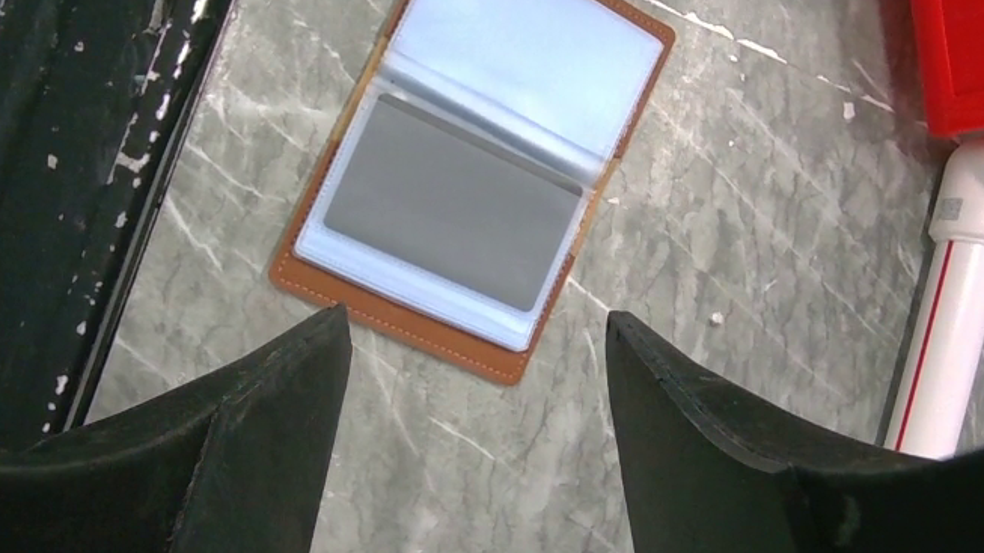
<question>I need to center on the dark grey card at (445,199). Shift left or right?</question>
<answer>From what I can see, left.</answer>
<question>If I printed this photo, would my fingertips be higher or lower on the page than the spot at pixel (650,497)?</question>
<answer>The fingertips are higher in the photo.</answer>
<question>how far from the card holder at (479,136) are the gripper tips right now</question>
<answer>About 0.121 m from the card holder at (479,136).</answer>
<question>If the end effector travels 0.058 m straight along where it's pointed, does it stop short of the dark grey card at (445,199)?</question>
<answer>yes</answer>
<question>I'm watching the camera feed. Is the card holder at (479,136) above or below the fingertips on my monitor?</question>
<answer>The card holder at (479,136) appears above the fingertips in the picture.</answer>
